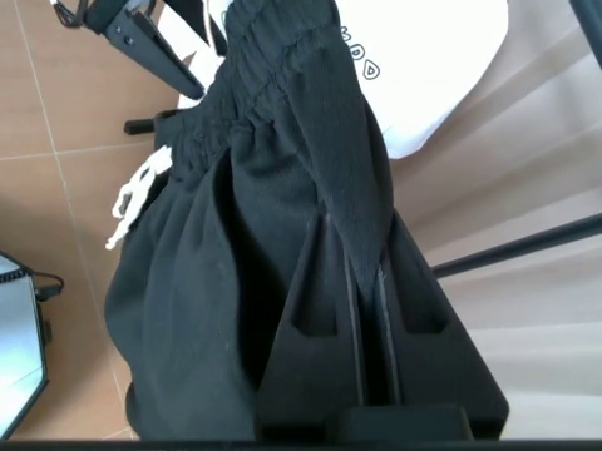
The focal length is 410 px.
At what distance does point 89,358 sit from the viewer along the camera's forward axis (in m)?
1.102

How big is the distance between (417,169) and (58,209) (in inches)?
39.26

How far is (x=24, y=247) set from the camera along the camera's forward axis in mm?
1092

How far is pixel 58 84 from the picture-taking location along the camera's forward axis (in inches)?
48.79

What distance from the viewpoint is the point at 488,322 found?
1026 mm

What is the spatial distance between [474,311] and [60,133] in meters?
1.279

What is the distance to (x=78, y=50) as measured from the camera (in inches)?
50.72

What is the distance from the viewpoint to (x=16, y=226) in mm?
1096

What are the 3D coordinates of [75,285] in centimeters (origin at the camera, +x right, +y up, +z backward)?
(-61.0, -16.2, -112.6)

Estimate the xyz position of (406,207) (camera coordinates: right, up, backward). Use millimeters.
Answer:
(309, 53, -1150)

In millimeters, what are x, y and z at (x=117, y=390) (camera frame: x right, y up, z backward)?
(-496, -448, -1115)

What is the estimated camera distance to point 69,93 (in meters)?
1.245

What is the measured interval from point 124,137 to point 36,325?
0.642 m

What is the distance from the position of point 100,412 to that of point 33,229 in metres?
0.520

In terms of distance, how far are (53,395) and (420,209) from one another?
1074mm

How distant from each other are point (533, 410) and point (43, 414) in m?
1.221

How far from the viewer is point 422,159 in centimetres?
103.2

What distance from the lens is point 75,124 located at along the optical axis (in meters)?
1.230
